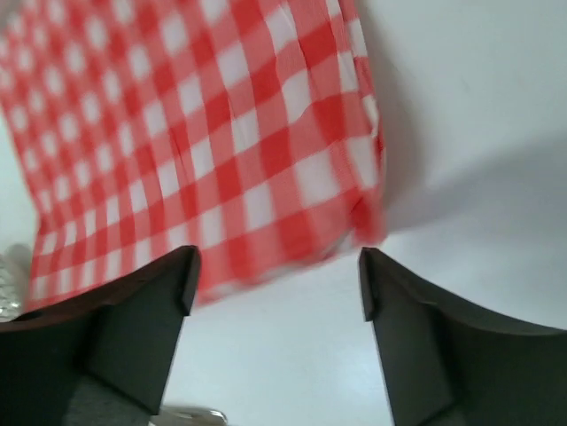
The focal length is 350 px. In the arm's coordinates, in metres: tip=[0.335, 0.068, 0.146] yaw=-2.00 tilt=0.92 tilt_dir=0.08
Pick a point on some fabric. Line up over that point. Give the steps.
Fabric: at (211, 124)
Spot straight below the gripper: (367, 224)
Gap right in the image ≈ -0.157 m
Gap up in the image ≈ 0.080 m
Image right, in the arm's axes = (cos(yaw), sin(yaw)) = (cos(-2.00), sin(-2.00)) = (-0.416, -0.909)
Image up, in the arm's axes = (-sin(yaw), cos(yaw)) = (0.909, -0.416)
Move = gap right × image right + gap up × image up = -0.157 × (-0.416, -0.909) + 0.080 × (0.909, -0.416) = (0.138, 0.109) m
Target = tip + move = (0.335, 0.068) + (0.138, 0.109) = (0.473, 0.177) m
Length of the move = √(0.138² + 0.109²) = 0.176 m
Lined up before the move (within 0.02 m)? 0.176 ≥ 0.02, so no
